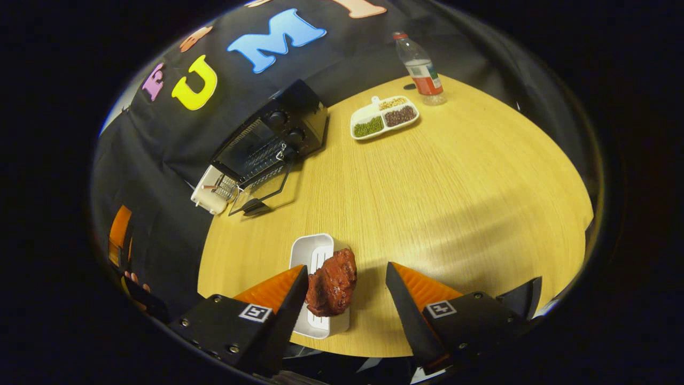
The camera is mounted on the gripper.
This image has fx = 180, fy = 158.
* **the oven at [270, 139] → the spot at pixel [458, 197] length (inches):** 21.0
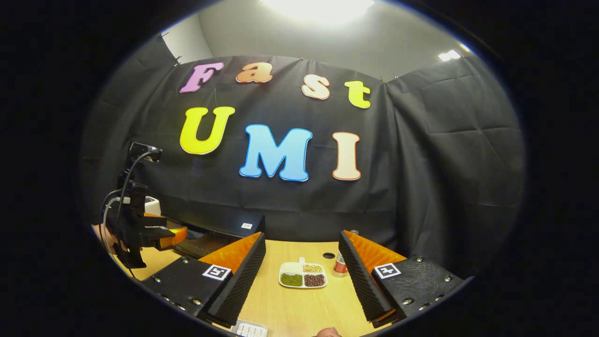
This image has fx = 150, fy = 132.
* **the oven at [220, 232] → the spot at pixel [330, 255] length (inches):** 16.9
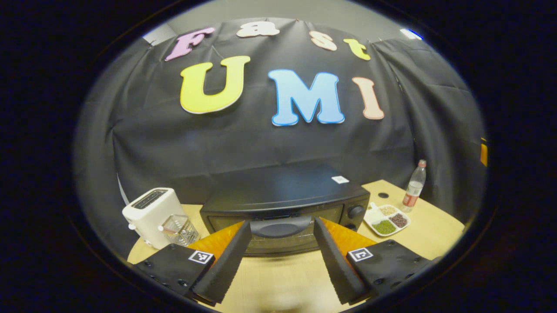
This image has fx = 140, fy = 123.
* **the black electric oven at [282, 191] → the spot at pixel [290, 54] length (inches):** 29.0
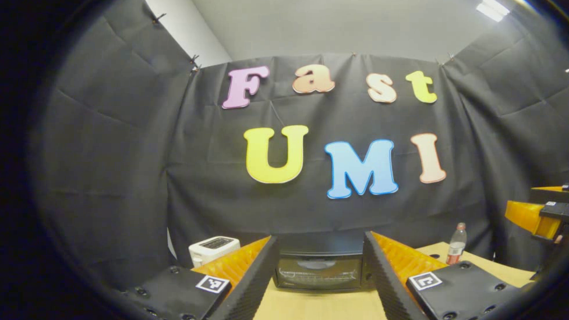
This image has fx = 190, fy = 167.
* **the black electric oven at [319, 270] → the bottle at [456, 244] length (inches):** 19.7
